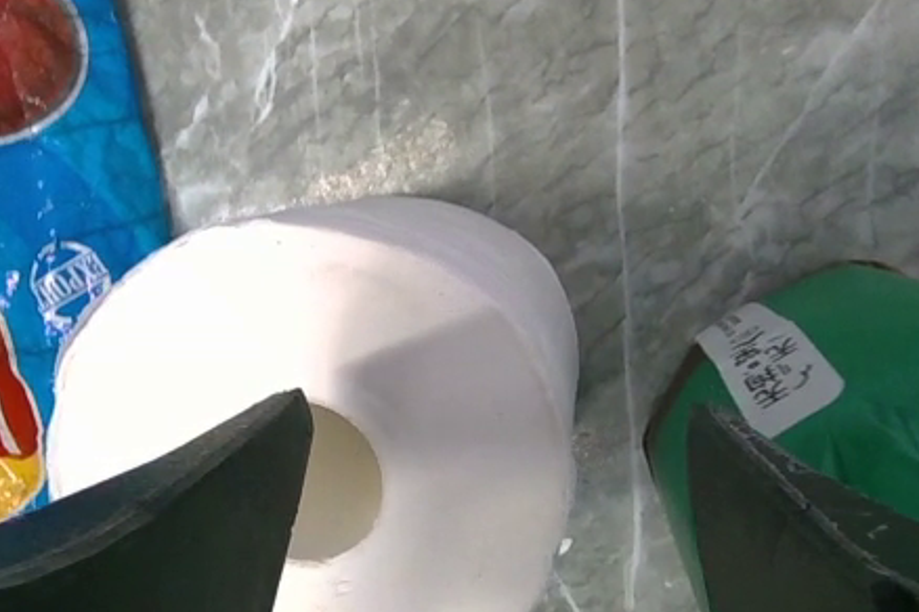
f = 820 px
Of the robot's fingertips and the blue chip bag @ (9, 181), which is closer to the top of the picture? the blue chip bag @ (9, 181)
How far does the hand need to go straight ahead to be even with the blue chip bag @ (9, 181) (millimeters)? 102 mm
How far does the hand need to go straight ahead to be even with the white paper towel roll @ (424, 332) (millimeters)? 18 mm
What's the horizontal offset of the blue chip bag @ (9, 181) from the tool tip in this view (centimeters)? left by 14.9 cm
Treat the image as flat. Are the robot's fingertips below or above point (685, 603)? above
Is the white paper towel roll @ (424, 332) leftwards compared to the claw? yes
